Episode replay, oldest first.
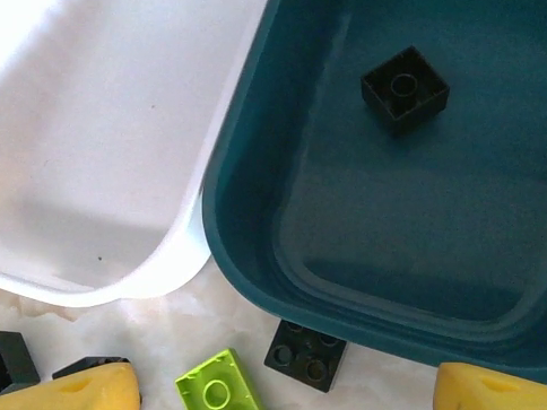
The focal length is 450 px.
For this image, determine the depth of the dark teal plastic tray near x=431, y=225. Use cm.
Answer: 21.6 centimetres
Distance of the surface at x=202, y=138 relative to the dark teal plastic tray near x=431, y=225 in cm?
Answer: 13.6 centimetres
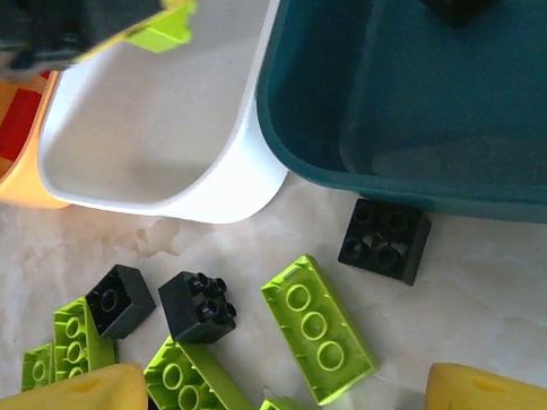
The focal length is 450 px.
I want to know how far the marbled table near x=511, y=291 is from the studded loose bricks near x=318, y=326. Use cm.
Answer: 8.5 centimetres
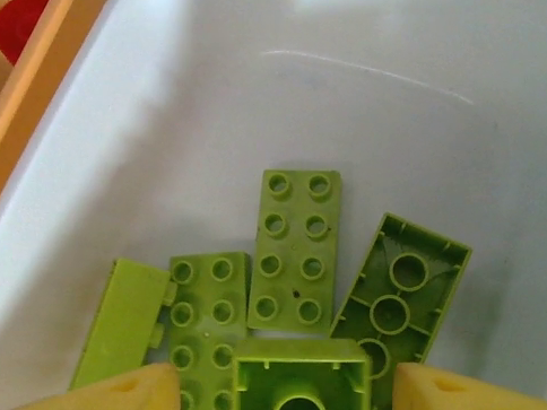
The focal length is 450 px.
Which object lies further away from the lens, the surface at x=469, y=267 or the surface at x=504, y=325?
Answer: The surface at x=469, y=267
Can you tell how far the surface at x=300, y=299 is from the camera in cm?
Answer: 16.2 centimetres
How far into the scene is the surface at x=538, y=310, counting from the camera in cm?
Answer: 11.6 centimetres
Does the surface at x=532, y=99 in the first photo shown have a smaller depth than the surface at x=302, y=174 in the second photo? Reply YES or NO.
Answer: NO
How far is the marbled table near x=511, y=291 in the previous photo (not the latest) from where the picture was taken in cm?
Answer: 17.9 centimetres
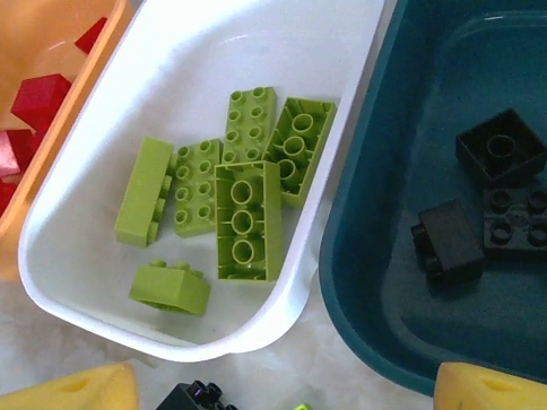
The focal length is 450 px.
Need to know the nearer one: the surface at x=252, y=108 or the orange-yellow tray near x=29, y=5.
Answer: The surface at x=252, y=108
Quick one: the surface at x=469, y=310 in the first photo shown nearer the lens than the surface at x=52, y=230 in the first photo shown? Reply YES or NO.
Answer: YES
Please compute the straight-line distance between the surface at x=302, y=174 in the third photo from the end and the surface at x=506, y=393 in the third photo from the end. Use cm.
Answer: 11.2 centimetres
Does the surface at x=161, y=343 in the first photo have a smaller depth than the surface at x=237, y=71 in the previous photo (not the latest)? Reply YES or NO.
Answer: NO
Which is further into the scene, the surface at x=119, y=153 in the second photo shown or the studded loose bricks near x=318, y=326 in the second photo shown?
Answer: The surface at x=119, y=153 in the second photo shown
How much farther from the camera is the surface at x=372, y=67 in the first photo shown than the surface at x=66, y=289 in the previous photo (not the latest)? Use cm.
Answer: 8.3 centimetres
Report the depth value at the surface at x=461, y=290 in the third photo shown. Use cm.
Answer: 15.6 centimetres
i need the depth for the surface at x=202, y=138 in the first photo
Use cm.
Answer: 26.2 centimetres
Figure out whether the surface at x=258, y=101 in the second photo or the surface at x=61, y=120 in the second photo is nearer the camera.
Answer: The surface at x=258, y=101 in the second photo
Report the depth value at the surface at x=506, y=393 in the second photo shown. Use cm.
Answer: 7.3 centimetres
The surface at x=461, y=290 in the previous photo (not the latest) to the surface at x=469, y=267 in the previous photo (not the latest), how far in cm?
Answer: 0.9 centimetres
